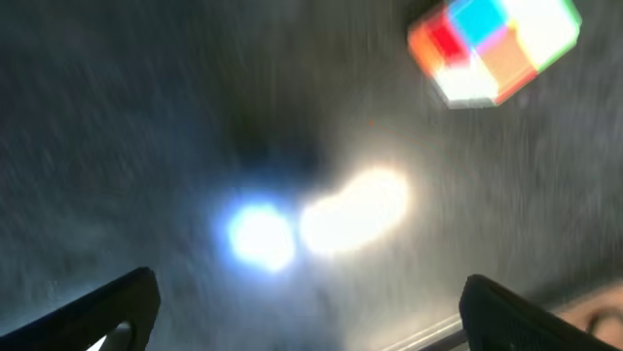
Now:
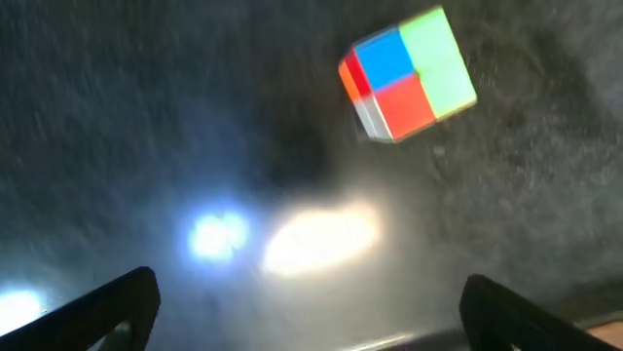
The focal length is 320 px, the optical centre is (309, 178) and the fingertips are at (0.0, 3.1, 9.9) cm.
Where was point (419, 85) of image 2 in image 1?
[514, 37]
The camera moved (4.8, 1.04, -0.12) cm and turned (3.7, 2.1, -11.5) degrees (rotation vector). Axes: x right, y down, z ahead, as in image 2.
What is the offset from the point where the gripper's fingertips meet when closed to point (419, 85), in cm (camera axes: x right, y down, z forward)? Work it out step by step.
Match in image 1: (514, 37)
Lens distortion: small
Without the rotation = (514, 37) rotated by (-3.7, -2.1, 11.5) degrees = (514, 104)
Disparity in x = 514 - 419 = 95 px
Pixels from centre = 514 - 309 = 205 px
Depth = (focal length * move right - pixels from centre * move ahead) / disparity = (320 * 4.8 - 205 * (-0.12)) / 95 = (1536 - (-24.6)) / 95 = 1560.6 / 95 = 16.4 cm
Right of the camera = (x - centre x) * depth / focal length = (419 - 309) * 16.4 / 320 = 5.6 cm
Down from the camera = (y - centre y) * depth / focal length = (85 - 178) * 16.4 / 320 = -4.8 cm
Offset = (right, down, depth) - fingertips = (5.6, -4.8, 16.4) - (0.0, 3.1, 9.9) = (5.6, -7.9, 6.5) cm
Would closing now pinch that exact spot? no
